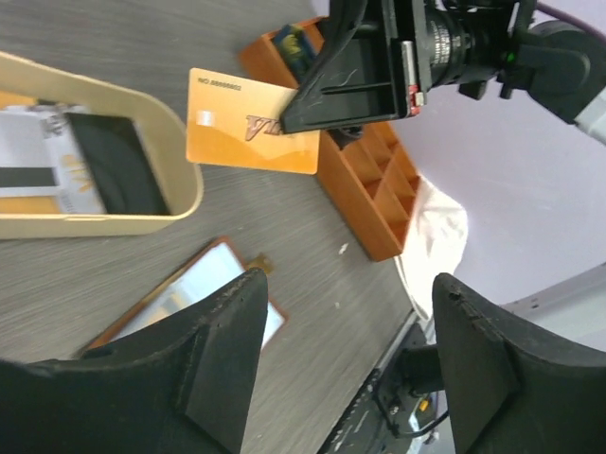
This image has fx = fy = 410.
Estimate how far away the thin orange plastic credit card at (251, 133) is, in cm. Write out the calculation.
Physical size ≈ 5.2 cm
Edge pixels: (248, 167), (257, 81)
Size in the image = sqrt((257 - 248)^2 + (167 - 81)^2) = 86 px
Distance from the camera = focal length * physical size / size in the image = 410 * 5.2 / 86 = 24.8 cm
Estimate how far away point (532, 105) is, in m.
0.718
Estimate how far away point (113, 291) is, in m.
0.279
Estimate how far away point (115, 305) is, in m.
0.278
